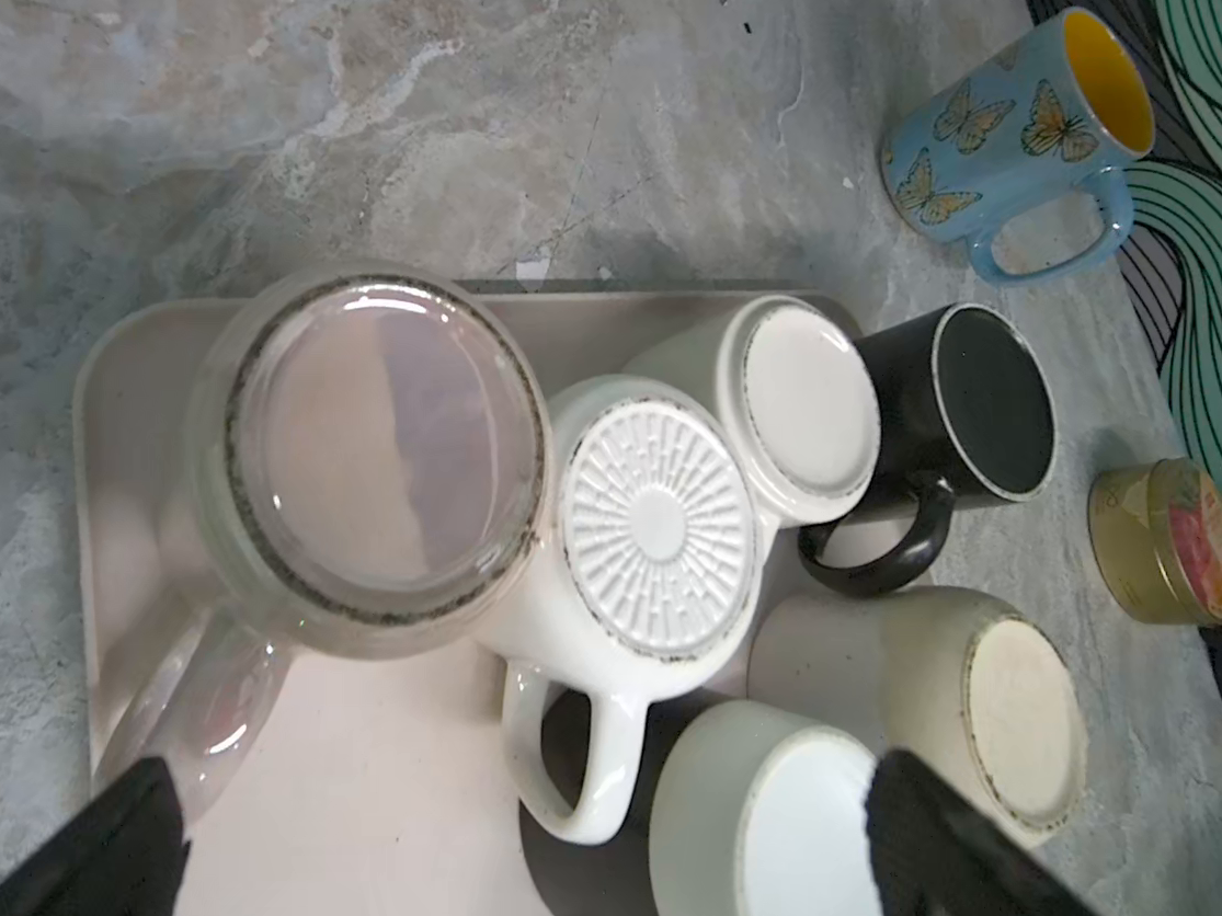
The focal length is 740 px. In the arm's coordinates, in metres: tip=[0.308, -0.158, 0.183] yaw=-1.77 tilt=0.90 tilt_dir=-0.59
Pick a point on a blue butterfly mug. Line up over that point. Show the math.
Blue butterfly mug: pixel (1043, 129)
Going straight down, the gripper lands at: (283, 707)
Error right in the image ≈ 0.357 m
Error up in the image ≈ 0.261 m
Image right, in the arm's axes = (cos(yaw), sin(yaw)) = (cos(-1.77), sin(-1.77)) = (-0.198, -0.980)
Image up, in the arm's axes = (-sin(yaw), cos(yaw)) = (0.980, -0.198)
Move = error right × image right + error up × image up = 0.357 × (-0.198, -0.980) + 0.261 × (0.980, -0.198) = (0.185, -0.402) m
Goal = tip + move = (0.308, -0.158) + (0.185, -0.402) = (0.493, -0.560) m
Length of the move = √(0.185² + (-0.402)²) = 0.443 m
Lined up to begin with (within 0.02 m)? 0.443 ≥ 0.02, so no
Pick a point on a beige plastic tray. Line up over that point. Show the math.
Beige plastic tray: pixel (356, 882)
Going straight down, the gripper lands at: (283, 707)
Error right in the image ≈ 0.028 m
Error up in the image ≈ -0.049 m
Image right, in the arm's axes = (cos(yaw), sin(yaw)) = (cos(-1.77), sin(-1.77)) = (-0.198, -0.980)
Image up, in the arm's axes = (-sin(yaw), cos(yaw)) = (0.980, -0.198)
Move = error right × image right + error up × image up = 0.028 × (-0.198, -0.980) + (-0.049) × (0.980, -0.198) = (-0.054, -0.018) m
Goal = tip + move = (0.308, -0.158) + (-0.054, -0.018) = (0.254, -0.176) m
Length of the move = √((-0.054)² + (-0.018)²) = 0.057 m
Lined up to begin with (within 0.02 m)? 0.057 ≥ 0.02, so no
